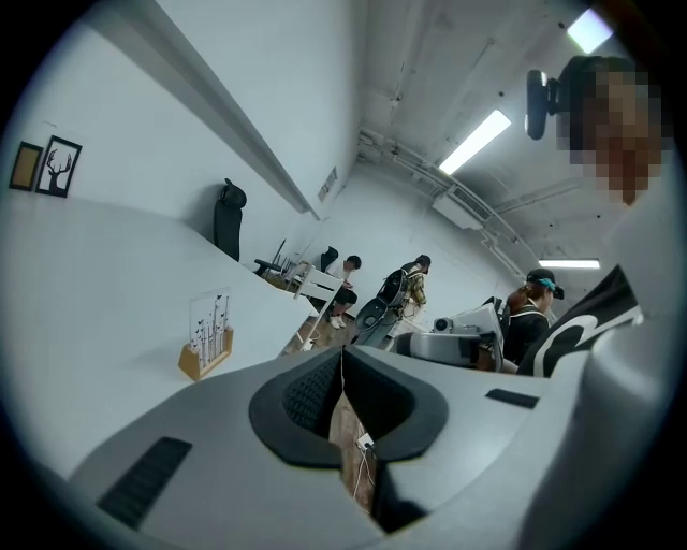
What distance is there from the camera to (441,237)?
2.752 metres

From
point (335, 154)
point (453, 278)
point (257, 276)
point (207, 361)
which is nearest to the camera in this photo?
point (207, 361)

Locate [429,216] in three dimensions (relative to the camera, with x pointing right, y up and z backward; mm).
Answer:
(1646, 1055, -2735)

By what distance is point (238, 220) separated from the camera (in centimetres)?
107.8

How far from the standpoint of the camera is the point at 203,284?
0.404m

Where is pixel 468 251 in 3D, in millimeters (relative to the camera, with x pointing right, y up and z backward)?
(2513, 413, -2733)

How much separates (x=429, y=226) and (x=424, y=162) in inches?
44.73

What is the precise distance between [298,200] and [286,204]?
0.268 meters

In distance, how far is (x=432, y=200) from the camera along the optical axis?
2680mm

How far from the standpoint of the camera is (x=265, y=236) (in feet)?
5.581

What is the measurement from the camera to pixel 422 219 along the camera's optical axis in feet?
9.020

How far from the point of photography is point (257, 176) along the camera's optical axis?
43.31 inches

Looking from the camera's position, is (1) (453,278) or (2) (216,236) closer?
(2) (216,236)

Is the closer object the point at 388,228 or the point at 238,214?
the point at 238,214

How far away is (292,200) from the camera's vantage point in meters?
1.797

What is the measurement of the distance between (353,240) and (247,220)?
188.8cm

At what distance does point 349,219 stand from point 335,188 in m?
0.598
